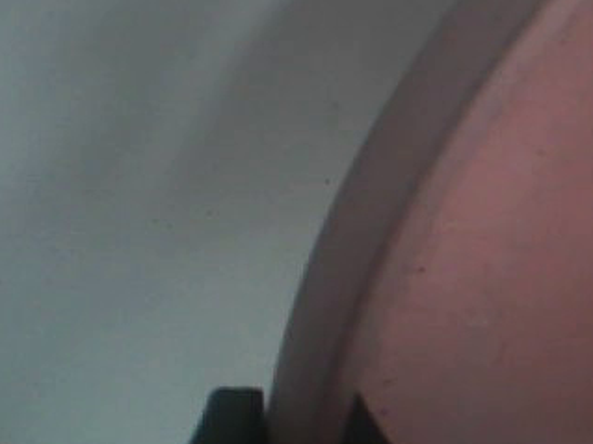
The pink plate at 560,307 — depth? Give it in inches.
Answer:
It's about 4.7 inches away.
Quick one: depth of the spot at 4,246? Give it in inches.
Answer:
8.0 inches.
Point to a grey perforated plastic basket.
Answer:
The camera can't see the grey perforated plastic basket from here.
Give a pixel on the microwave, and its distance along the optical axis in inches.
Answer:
I don't see a microwave.
